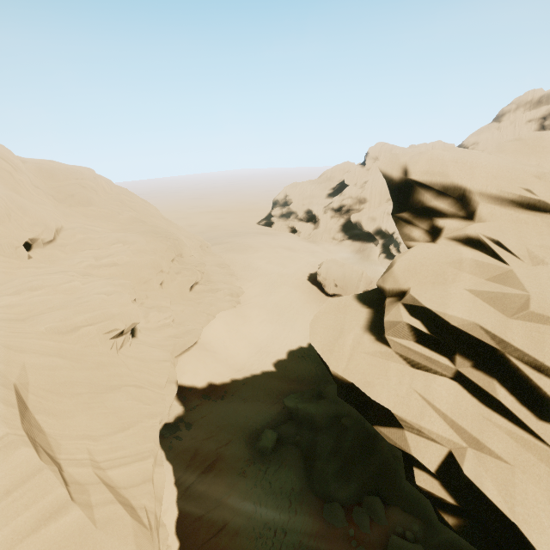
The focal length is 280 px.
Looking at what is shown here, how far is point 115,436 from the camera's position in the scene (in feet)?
41.3

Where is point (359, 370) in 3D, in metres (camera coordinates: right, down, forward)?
(1.61, 1.82, 5.21)

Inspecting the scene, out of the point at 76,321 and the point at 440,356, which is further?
the point at 76,321

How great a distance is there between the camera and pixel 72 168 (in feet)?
99.8

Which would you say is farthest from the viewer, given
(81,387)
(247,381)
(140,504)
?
(247,381)

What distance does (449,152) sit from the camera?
252 inches

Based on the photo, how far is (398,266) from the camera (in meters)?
5.79

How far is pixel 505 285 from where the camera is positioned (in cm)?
448

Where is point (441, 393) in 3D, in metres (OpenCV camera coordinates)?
(2.68, 1.90, 4.43)

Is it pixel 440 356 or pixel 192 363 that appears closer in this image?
pixel 440 356

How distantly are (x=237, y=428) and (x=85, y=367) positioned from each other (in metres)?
12.3

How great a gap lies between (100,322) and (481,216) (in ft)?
61.2

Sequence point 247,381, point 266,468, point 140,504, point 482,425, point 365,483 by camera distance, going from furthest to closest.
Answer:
point 247,381 > point 266,468 > point 365,483 > point 140,504 > point 482,425

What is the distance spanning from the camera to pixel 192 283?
3259cm

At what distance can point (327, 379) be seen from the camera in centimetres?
2381

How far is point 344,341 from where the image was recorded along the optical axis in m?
5.62

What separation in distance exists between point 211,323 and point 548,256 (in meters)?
31.0

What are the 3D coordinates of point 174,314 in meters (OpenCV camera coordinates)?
(-10.20, 4.04, 27.78)

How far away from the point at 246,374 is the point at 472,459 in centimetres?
2737

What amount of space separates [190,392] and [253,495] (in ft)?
33.1

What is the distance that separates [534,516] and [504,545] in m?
0.54

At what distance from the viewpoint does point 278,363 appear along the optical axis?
32156mm

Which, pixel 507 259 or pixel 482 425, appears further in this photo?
pixel 507 259
